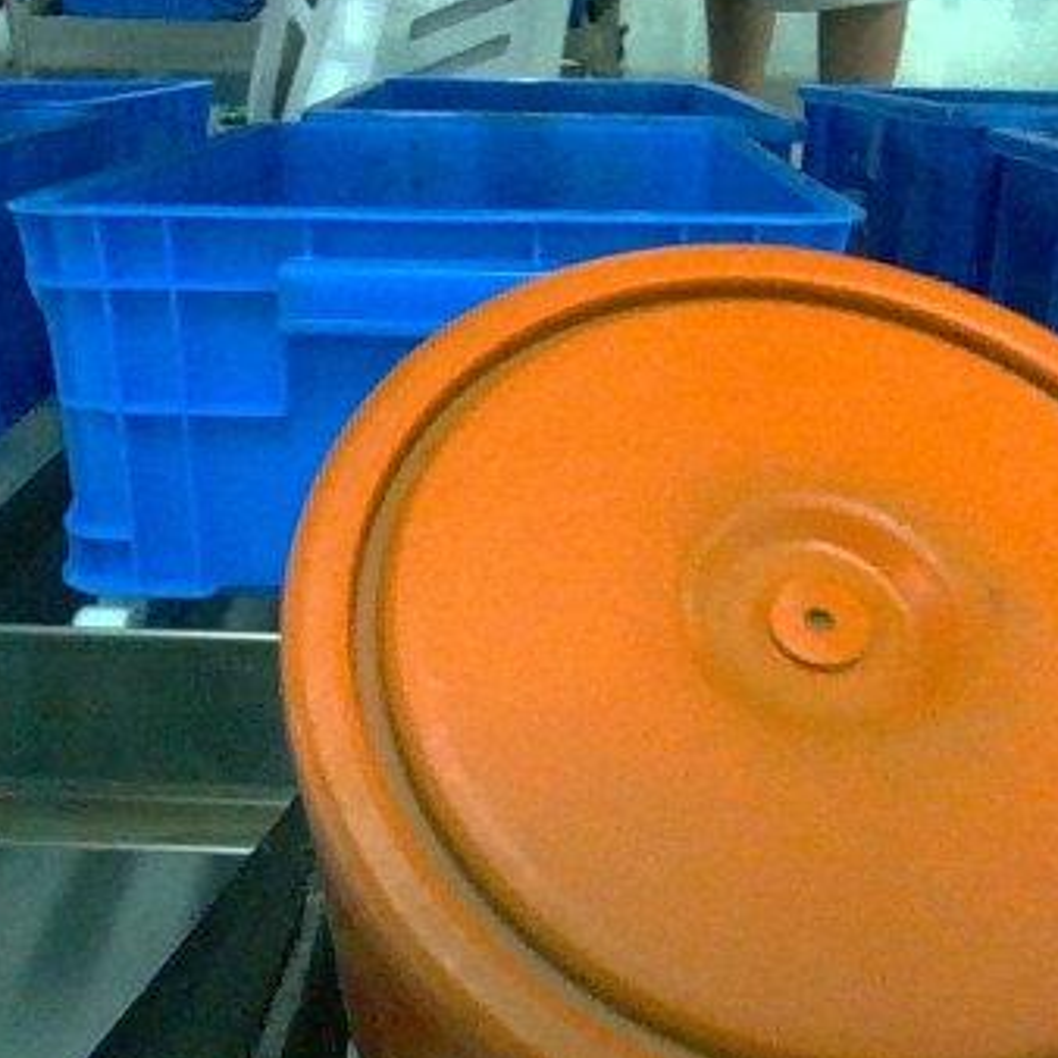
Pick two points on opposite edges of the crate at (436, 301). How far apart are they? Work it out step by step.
Real size ≈ 32.5 cm
Opposite edges: (62, 420), (808, 185)
Apparent size = √((808 − 62)² + (420 − 185)²) = 782 px
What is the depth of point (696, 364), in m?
0.065
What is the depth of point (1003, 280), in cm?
82.9
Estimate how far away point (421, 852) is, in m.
0.061
